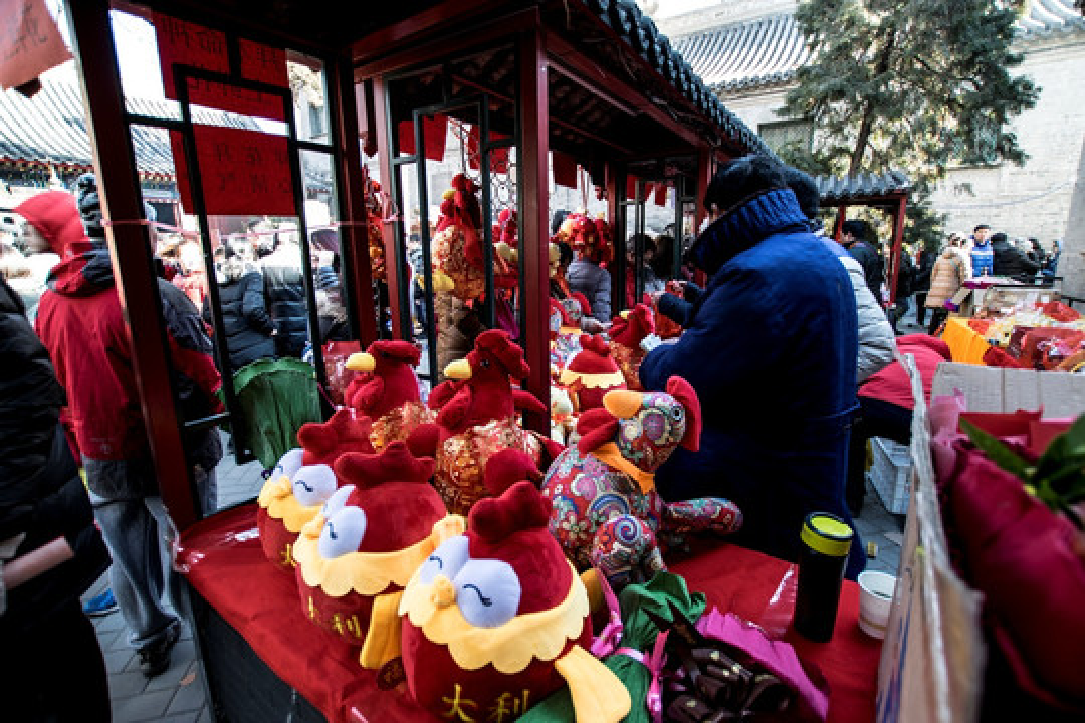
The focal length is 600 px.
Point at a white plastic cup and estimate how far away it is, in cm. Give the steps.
Pixel: (875, 603)
Endpoints: (875, 637), (877, 573)
Apparent size = √((877 − 875)² + (637 − 573)²) = 64 px
Physical size ≈ 11.1 cm
Depth = focal length × physical size ÷ apparent size = 600 × 11.1 ÷ 64 = 104.1 cm
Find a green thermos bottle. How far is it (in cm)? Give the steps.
Pixel: (820, 573)
Endpoints: (812, 639), (828, 515)
Apparent size = √((828 − 812)² + (639 − 515)²) = 125 px
Physical size ≈ 21.3 cm
Depth = focal length × physical size ÷ apparent size = 600 × 21.3 ÷ 125 = 102.2 cm
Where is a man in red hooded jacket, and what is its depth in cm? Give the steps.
Pixel: (121, 424)
Endpoints: (85, 175), (165, 665)
Apparent size = √((165 − 85)² + (665 − 175)²) = 496 px
Physical size ≈ 141.9 cm
Depth = focal length × physical size ÷ apparent size = 600 × 141.9 ÷ 496 = 171.7 cm
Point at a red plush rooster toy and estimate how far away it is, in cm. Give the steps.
Pixel: (370, 547)
Endpoints: (342, 637), (404, 444)
Apparent size = √((404 − 342)² + (637 − 444)²) = 203 px
Physical size ≈ 33.7 cm
Depth = focal length × physical size ÷ apparent size = 600 × 33.7 ÷ 203 = 99.6 cm
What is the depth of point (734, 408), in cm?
135.2
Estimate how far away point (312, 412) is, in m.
1.67
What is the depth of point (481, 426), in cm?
137.5
